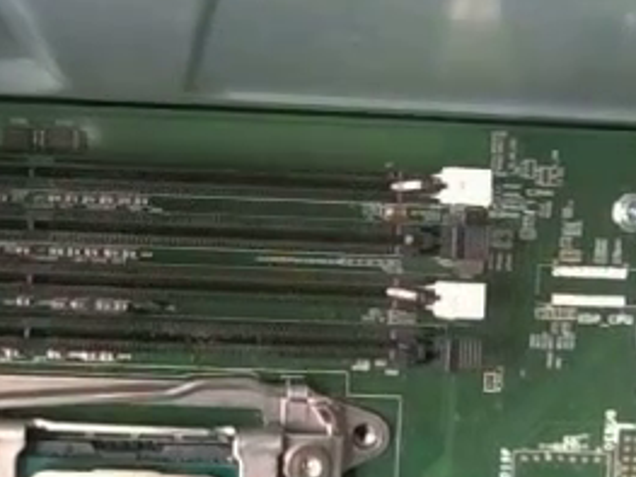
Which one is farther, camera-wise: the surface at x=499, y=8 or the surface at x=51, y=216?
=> the surface at x=51, y=216
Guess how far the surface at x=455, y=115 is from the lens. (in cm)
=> 19 centimetres
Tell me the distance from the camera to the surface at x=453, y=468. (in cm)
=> 20 centimetres
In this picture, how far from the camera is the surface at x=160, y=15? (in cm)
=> 12 centimetres
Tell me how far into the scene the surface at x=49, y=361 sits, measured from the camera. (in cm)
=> 19 centimetres
